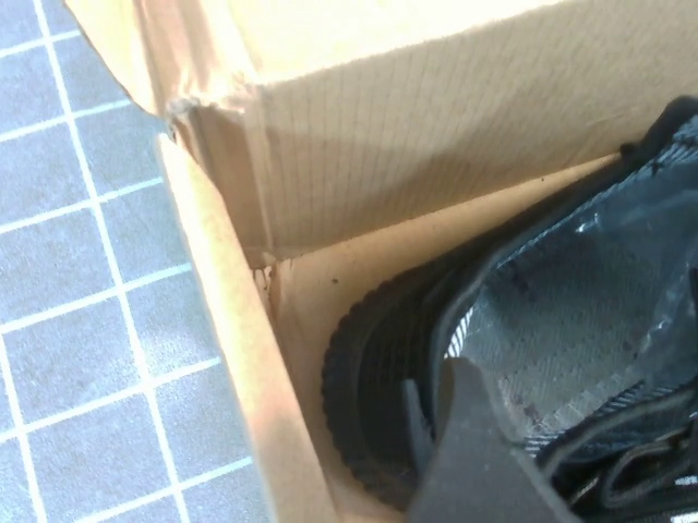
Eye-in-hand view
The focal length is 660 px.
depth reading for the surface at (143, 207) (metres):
0.28
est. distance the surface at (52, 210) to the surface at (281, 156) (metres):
0.14
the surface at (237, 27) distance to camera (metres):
0.16
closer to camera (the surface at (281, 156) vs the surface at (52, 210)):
surface at (281, 156)
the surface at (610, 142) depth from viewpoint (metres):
0.27
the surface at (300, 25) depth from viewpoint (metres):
0.16
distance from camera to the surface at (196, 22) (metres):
0.16
